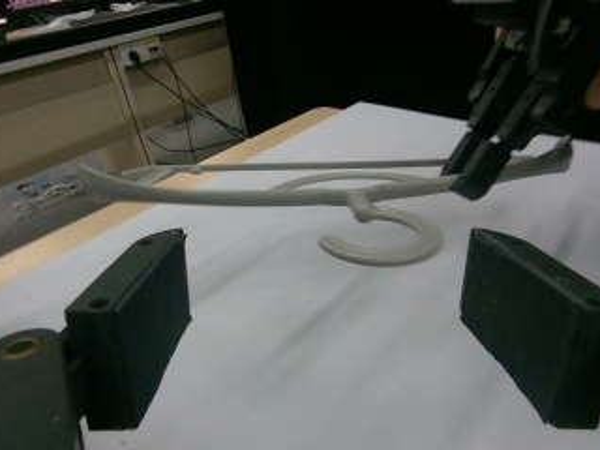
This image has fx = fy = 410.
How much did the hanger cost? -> I can't tell its price from the photo.
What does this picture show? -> A light grey clothes hanger is held by a dark gripper above a white-covered table, with another gripper's two dark jaws in the foreground.
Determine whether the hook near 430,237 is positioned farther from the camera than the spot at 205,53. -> No
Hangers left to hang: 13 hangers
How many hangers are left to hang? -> 13 hangers
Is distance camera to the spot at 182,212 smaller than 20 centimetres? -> No
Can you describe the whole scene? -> A pale grey hanger is held over a table with a white surface by a dark gripper at the upper right, while two dark jaws reach in from the left and right. Behind the table on the left are a counter with panels below it, a power outlet and some dark cables. The rest of the background is mostly black.
